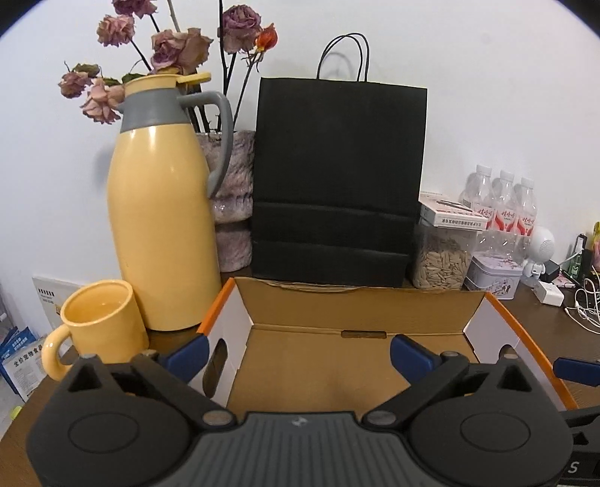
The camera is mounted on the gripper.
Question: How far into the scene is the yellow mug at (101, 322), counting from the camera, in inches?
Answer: about 8.7 inches

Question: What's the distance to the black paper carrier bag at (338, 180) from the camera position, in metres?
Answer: about 0.397 metres

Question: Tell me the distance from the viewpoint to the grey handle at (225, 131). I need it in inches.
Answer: about 10.4 inches

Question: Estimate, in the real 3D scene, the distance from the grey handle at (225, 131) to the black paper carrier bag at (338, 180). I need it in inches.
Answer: about 7.5 inches

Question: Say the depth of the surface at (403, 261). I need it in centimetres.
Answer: about 43.1 centimetres

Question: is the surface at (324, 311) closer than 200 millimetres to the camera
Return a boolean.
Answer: false

